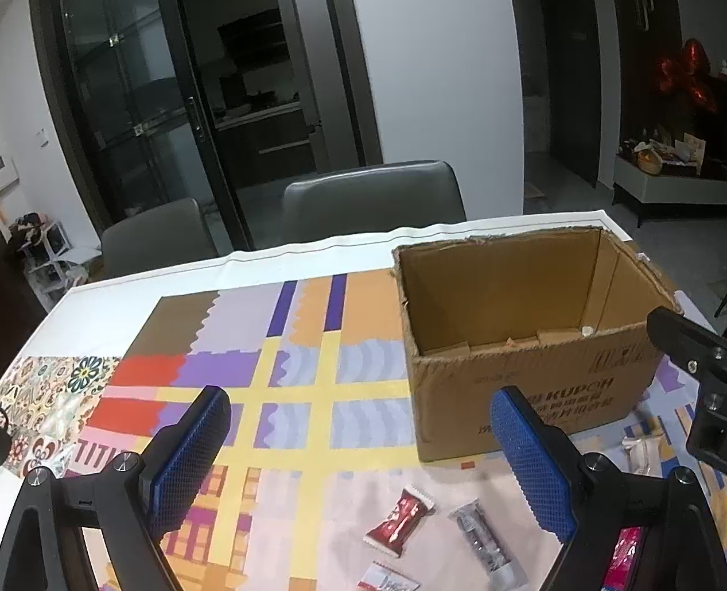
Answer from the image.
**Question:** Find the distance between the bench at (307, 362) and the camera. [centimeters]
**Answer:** Estimated at 44.3 cm.

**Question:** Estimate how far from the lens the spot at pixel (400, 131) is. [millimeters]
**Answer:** Roughly 1256 mm.

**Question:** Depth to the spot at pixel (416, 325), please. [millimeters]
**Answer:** The camera is 386 mm from the spot at pixel (416, 325).

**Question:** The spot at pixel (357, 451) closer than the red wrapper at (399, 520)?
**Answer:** no

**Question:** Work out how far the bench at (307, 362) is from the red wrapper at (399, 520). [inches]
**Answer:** Somewhere around 9.4 in.

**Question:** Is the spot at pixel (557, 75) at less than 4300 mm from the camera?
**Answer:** yes

